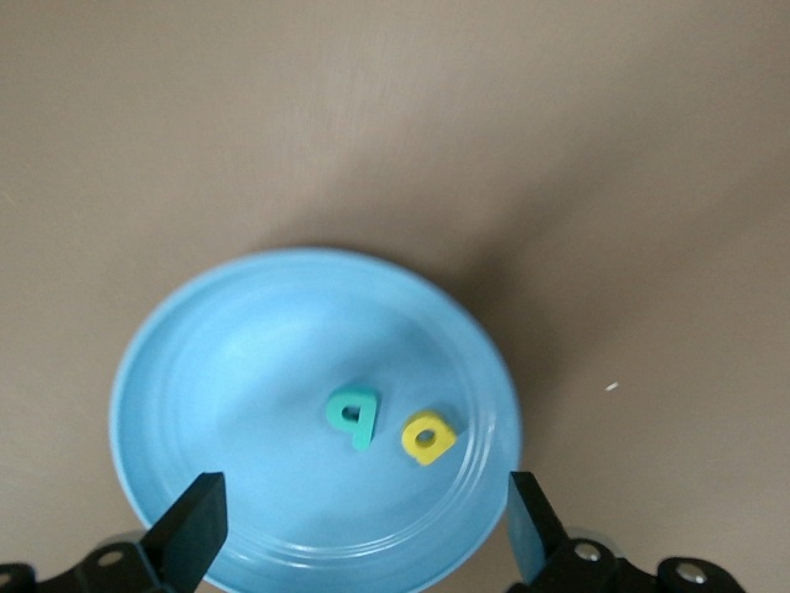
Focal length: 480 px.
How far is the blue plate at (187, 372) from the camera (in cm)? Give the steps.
Physical span ≈ 19.4 cm
Opposite edges: (109, 421), (520, 421)
Span in pixels = 520 - 109 = 411 px
Distance from the camera = focal length × physical span / span in pixels = 480 × 19.4 / 411 = 22.7 cm
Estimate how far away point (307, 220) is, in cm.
22.7
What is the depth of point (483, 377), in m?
0.23
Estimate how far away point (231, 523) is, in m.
0.26
